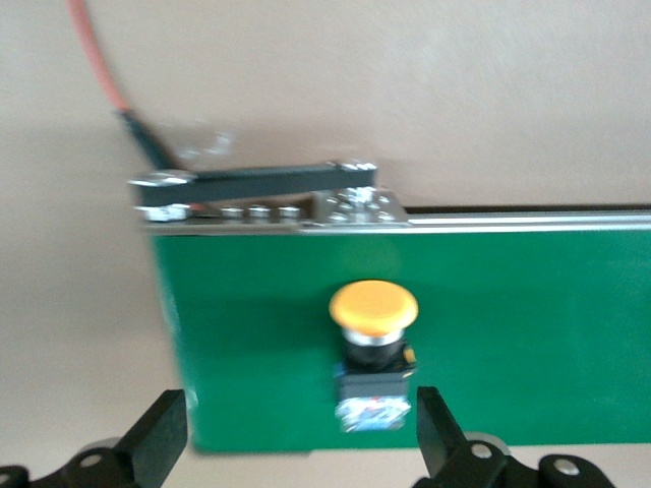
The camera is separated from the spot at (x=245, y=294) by 21 centimetres.
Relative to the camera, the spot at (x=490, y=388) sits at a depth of 23 centimetres.
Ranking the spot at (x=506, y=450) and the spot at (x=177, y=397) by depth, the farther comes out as the spot at (x=177, y=397).
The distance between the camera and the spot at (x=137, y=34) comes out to 22 centimetres.
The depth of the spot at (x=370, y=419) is 21 centimetres.
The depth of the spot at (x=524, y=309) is 21 centimetres.
